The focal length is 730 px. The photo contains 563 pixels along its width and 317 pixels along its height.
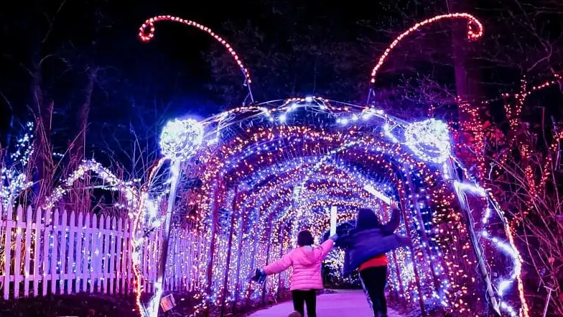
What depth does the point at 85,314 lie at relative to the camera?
9.16 meters

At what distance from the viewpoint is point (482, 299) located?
31.0 feet

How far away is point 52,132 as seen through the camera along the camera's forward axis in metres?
21.1

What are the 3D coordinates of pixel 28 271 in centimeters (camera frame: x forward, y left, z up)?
(944, 328, -146)

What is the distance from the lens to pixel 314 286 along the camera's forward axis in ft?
31.3

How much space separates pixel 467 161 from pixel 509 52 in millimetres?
3820

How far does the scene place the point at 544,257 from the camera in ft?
32.3

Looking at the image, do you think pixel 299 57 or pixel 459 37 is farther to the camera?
pixel 299 57

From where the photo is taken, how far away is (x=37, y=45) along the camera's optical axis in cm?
1944

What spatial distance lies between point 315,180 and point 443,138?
854 centimetres

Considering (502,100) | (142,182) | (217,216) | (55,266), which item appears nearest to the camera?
(55,266)

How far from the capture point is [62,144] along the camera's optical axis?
2291cm

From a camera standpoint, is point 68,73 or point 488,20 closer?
point 488,20

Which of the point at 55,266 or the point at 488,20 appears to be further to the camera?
the point at 488,20

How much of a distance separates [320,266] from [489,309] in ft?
7.72

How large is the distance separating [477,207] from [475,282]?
2.22 m

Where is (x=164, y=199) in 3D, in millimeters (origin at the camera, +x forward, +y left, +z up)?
(17291, 2774, -974)

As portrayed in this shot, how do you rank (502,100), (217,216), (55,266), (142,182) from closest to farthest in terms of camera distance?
(55,266)
(217,216)
(502,100)
(142,182)

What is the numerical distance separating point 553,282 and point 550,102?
18.5 feet

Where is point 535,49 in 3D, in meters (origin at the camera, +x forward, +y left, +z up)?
(12.40, -4.33, 1.85)

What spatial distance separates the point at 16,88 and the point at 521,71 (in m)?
13.4

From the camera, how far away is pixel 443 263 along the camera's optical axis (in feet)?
38.0

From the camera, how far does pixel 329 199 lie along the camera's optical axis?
67.0 feet
